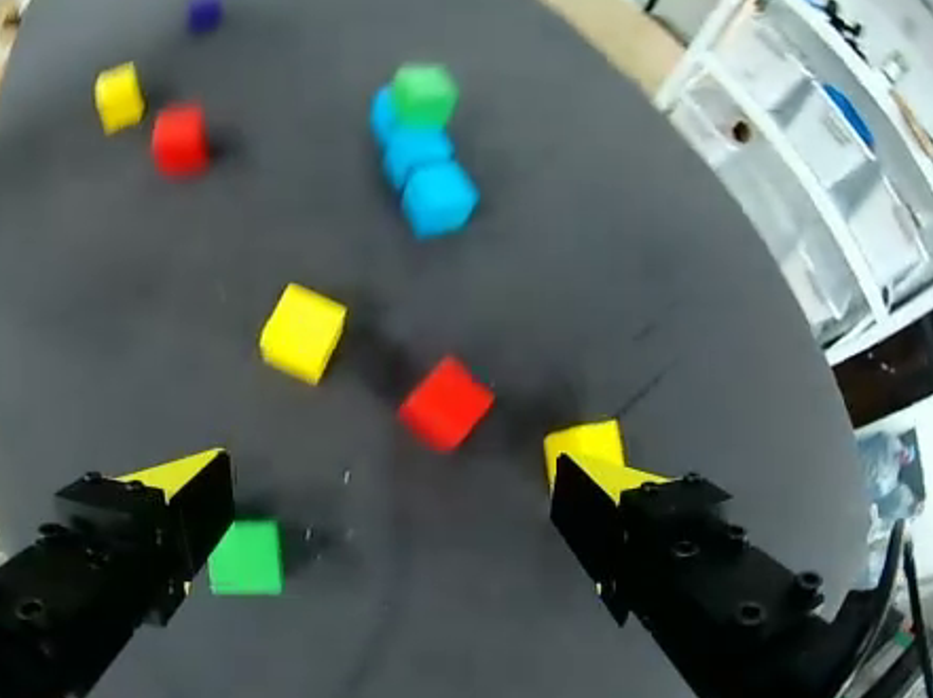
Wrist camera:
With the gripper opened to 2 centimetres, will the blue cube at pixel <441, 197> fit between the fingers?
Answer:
Nope.
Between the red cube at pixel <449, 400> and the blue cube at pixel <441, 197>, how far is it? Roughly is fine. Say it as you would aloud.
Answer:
Twelve centimetres.
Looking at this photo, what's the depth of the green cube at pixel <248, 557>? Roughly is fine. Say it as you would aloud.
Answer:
Fifteen centimetres.
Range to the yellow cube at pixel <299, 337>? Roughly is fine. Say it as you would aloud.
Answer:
Twenty centimetres.
